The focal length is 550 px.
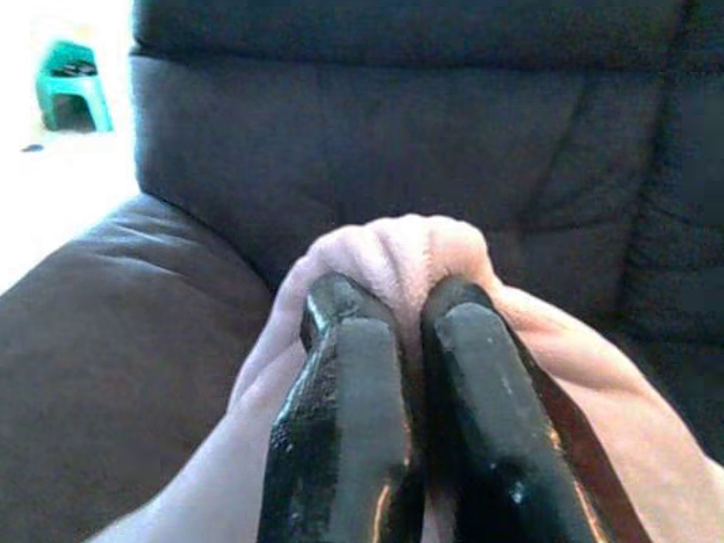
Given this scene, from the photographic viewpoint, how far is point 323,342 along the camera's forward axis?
0.070 m

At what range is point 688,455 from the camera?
0.348 feet

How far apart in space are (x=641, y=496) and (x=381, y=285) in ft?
0.191

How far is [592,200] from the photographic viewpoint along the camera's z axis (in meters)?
0.673

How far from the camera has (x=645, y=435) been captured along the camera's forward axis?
105mm

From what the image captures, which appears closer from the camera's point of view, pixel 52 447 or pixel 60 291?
pixel 52 447

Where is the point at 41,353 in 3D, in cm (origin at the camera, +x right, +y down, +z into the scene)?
(-27.2, 7.0, 44.8)

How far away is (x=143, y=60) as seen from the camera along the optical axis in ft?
2.218

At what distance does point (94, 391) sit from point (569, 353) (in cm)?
42.5

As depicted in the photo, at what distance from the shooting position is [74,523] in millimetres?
359

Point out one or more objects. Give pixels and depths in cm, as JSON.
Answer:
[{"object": "fabric", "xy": [402, 249], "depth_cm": 9.5}]

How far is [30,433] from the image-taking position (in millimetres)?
386

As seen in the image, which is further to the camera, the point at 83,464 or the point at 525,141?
the point at 525,141

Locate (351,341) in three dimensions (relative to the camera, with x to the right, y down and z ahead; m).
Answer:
(-0.001, 0.009, 0.067)

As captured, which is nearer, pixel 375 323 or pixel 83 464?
pixel 375 323

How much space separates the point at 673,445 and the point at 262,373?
0.082 m

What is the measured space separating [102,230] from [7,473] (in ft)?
1.200

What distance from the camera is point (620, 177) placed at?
669mm
